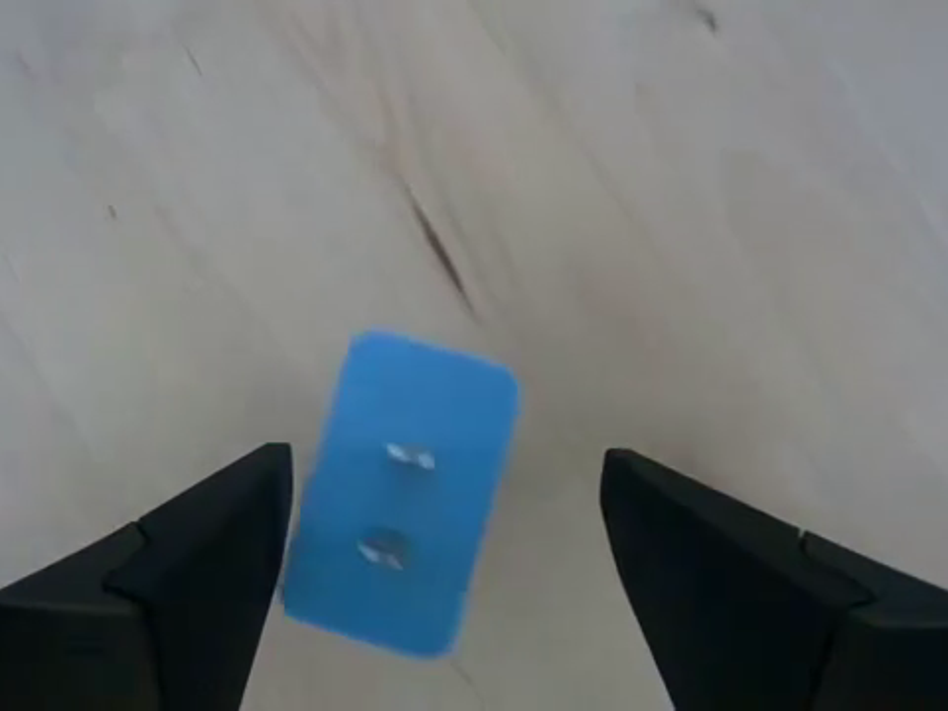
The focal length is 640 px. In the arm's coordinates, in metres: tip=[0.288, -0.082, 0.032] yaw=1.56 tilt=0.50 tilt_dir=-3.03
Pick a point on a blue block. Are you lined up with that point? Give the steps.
Blue block: pixel (399, 490)
Where the gripper would land: (444, 473)
Offset right in the picture: about -0.007 m
Offset up in the picture: about -0.002 m
Picture right, in the arm's axes = (cos(yaw), sin(yaw)) = (cos(1.56), sin(1.56)) = (0.011, 1.000)
Picture up, in the arm's axes = (-sin(yaw), cos(yaw)) = (-1.000, 0.011)
Move = offset right * picture right + offset up * picture up = -0.007 * (0.011, 1.000) + (-0.002) * (-1.000, 0.011) = (0.002, -0.007) m
New position = tip + move = (0.288, -0.082) + (0.002, -0.007) = (0.290, -0.089) m
Length of the move = sqrt(0.002^2 + (-0.007)^2) = 0.007 m
Lined up (within 0.02 m)? 0.007 < 0.02, so yes
